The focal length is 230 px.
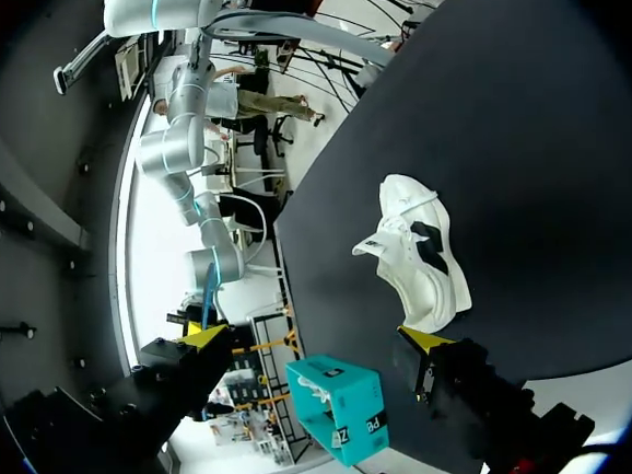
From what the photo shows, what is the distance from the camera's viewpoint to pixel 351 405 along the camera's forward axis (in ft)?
1.552

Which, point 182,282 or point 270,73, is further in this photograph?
point 270,73

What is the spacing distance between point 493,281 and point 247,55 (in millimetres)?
6099

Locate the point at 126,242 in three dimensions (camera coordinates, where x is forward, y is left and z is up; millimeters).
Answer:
(2654, 2897, -60)

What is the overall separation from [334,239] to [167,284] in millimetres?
3103

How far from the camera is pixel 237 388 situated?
2336 mm

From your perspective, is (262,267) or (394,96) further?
(262,267)

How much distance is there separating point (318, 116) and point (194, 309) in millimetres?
2337

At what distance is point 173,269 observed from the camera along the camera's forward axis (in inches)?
113.56

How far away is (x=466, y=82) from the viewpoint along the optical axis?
0.261 m

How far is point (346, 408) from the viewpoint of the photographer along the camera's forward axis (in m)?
0.464

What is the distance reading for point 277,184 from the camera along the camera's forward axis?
3.606 metres

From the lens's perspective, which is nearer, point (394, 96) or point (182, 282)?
point (394, 96)

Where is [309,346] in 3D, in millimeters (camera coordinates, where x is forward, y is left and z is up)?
(960, 26, -492)

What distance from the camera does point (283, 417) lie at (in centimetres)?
279.4

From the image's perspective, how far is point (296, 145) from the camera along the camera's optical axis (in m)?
2.838

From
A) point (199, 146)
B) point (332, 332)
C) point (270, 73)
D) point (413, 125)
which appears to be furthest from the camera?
point (270, 73)

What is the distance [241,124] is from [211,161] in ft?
3.786

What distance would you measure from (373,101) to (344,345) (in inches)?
28.00

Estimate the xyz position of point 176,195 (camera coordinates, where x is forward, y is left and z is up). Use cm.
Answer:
(57.8, 40.5, 12.4)

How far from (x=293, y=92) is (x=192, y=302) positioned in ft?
10.685

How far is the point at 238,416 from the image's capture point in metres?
2.507

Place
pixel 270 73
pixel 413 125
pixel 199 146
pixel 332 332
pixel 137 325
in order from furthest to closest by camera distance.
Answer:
pixel 270 73
pixel 137 325
pixel 332 332
pixel 199 146
pixel 413 125
